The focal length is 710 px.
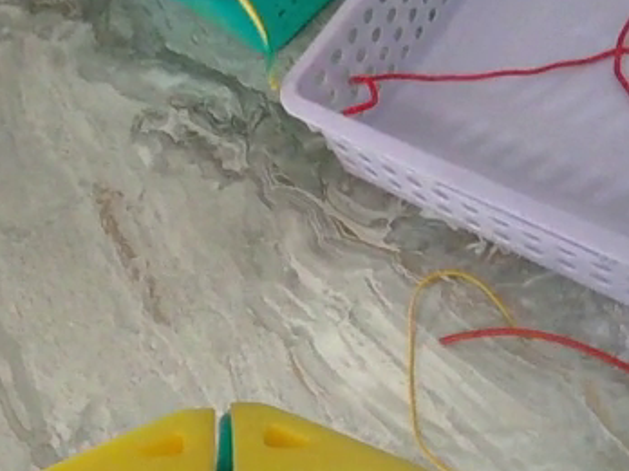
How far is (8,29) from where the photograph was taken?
1.896 feet

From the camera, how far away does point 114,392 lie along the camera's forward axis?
1.275 ft

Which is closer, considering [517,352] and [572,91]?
[517,352]

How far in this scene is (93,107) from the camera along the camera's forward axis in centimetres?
49.8

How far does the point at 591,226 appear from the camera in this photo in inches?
10.51

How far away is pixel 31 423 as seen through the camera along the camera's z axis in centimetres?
39.5

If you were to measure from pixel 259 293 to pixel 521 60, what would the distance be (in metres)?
0.195

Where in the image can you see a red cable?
(620, 67)

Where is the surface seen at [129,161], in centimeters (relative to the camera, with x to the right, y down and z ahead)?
(-12.5, -5.0, 46.3)

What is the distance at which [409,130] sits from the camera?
40.4 centimetres

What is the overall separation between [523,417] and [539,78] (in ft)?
0.593

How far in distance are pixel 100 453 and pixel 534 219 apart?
227 mm

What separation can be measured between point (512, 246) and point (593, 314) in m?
0.045

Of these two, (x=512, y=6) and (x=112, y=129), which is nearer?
(x=512, y=6)

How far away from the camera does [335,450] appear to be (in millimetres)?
81

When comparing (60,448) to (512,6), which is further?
(512,6)

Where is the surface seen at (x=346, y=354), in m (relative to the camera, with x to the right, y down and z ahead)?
(0.015, 0.059, 0.361)

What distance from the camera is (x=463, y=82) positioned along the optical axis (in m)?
0.409
